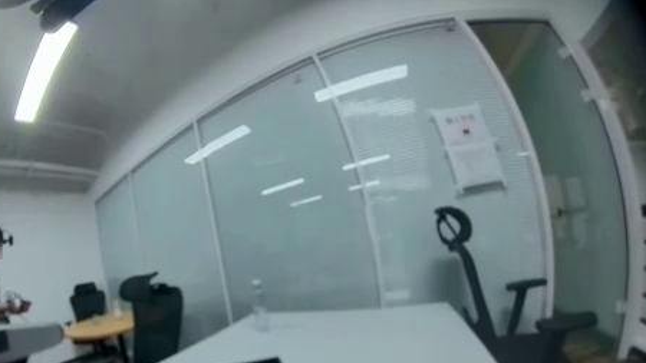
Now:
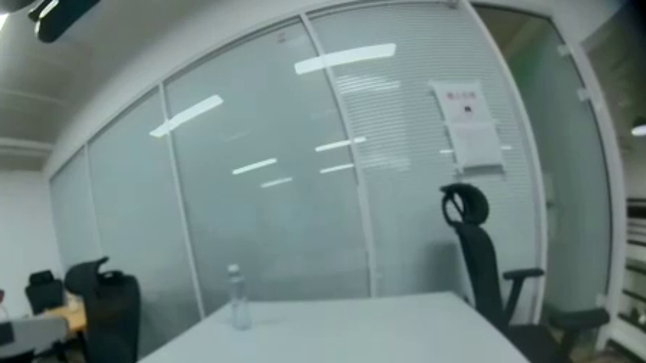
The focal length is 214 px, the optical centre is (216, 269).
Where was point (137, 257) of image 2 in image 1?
[176, 271]
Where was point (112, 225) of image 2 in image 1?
[154, 244]
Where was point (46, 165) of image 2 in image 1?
[91, 189]
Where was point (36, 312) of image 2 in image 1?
[78, 318]
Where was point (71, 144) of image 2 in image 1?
[115, 171]
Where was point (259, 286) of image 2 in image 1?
[282, 297]
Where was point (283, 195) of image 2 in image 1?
[302, 218]
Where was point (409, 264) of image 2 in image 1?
[416, 276]
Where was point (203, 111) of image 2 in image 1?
[232, 140]
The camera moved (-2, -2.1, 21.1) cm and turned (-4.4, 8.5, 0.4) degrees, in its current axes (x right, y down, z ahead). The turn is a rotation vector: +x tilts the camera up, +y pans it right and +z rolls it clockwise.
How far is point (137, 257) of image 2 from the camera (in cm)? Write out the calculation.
Match in image 1: (176, 271)
Lens distortion: small
Without the rotation = (176, 271) rotated by (4.4, -8.5, -0.4) degrees = (142, 255)
Parallax in x = 142 − 137 = 5 px, too small to triangulate
Depth by eye ≈ 175.3 cm
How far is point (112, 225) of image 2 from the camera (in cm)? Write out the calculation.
Match in image 1: (154, 244)
Lens distortion: too large to triangulate
Depth by eye ≈ 184.5 cm
